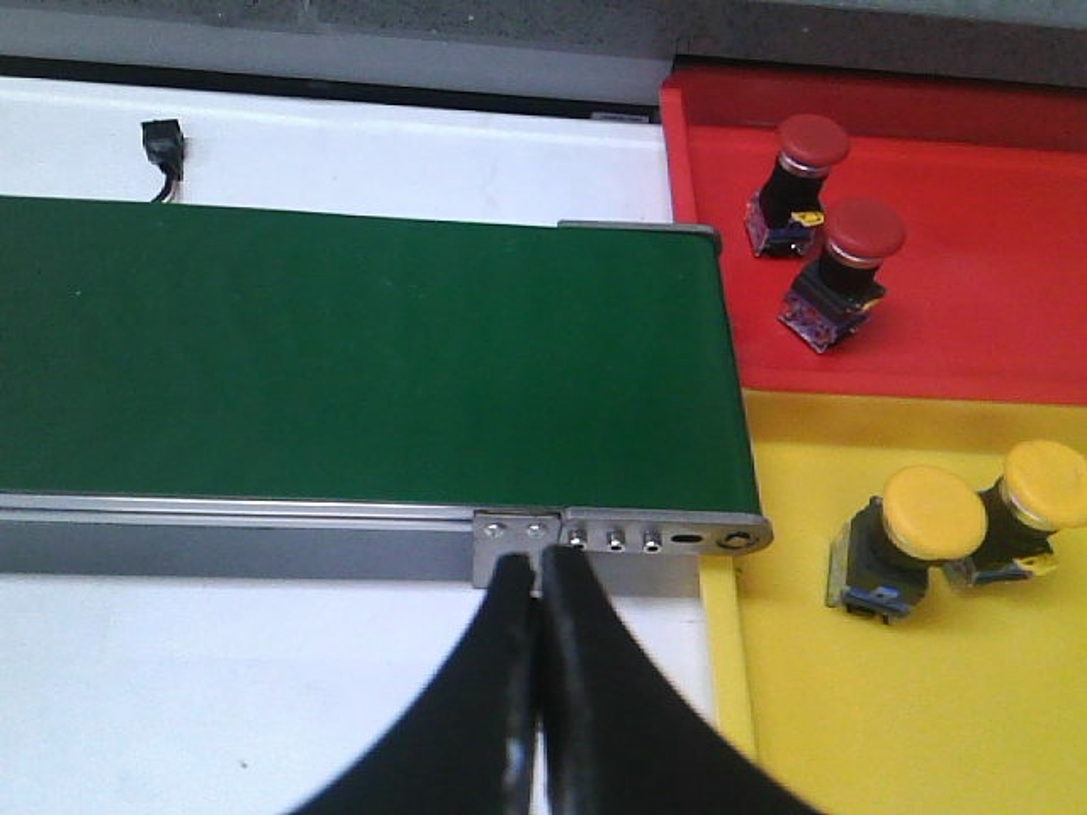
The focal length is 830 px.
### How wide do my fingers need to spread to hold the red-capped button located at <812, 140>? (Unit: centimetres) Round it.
4 centimetres

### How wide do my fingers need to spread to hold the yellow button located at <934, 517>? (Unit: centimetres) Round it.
4 centimetres

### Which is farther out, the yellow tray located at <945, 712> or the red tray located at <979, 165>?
the red tray

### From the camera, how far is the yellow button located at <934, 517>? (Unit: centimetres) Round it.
31 centimetres

